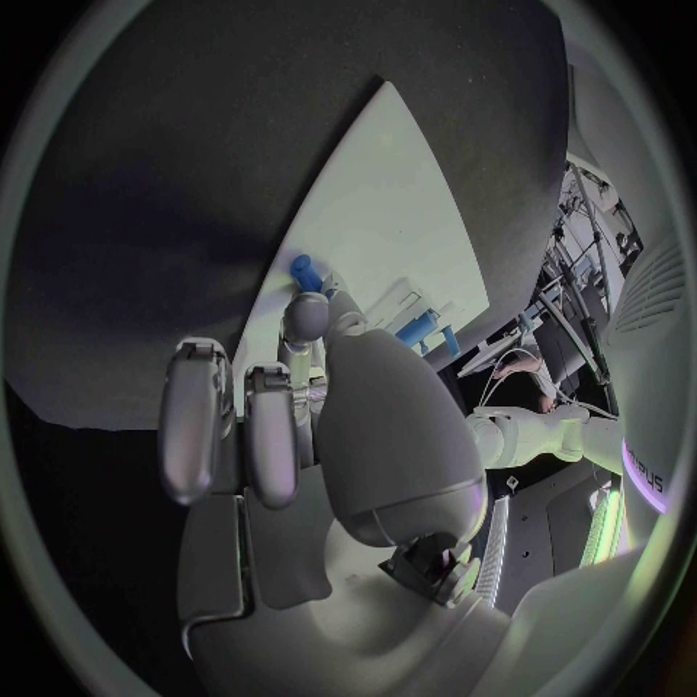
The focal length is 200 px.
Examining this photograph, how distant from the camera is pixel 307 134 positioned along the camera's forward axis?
0.218 feet

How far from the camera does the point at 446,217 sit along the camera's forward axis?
4.89 inches

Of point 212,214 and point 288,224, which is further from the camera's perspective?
point 288,224

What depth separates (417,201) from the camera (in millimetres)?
107

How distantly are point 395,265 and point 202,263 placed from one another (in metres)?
0.138

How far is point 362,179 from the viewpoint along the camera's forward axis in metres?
0.088

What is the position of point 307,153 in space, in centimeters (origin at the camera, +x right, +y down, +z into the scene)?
(-1.7, -7.3, 7.3)

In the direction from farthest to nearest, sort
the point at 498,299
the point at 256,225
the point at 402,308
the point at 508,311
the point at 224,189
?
the point at 508,311 → the point at 498,299 → the point at 402,308 → the point at 256,225 → the point at 224,189

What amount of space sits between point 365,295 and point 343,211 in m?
0.075

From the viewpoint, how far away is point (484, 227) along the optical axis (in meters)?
0.146

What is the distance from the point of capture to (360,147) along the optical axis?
7.5 centimetres

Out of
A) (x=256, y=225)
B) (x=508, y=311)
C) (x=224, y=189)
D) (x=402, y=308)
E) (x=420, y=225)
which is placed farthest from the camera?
(x=508, y=311)

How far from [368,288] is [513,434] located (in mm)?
418

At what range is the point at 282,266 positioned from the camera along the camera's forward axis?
115 mm

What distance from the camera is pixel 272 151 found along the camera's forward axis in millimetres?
67

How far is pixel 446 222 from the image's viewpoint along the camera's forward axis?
12.8 cm

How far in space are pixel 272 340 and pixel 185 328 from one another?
0.251ft

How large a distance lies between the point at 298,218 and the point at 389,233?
0.063 meters

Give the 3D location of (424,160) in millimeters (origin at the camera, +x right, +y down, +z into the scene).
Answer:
(47, -86, 86)

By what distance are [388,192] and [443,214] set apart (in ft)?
0.179

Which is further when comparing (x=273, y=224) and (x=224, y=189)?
(x=273, y=224)

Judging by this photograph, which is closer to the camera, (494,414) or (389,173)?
(389,173)

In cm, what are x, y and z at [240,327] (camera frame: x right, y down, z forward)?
(-8.5, -1.4, 14.8)
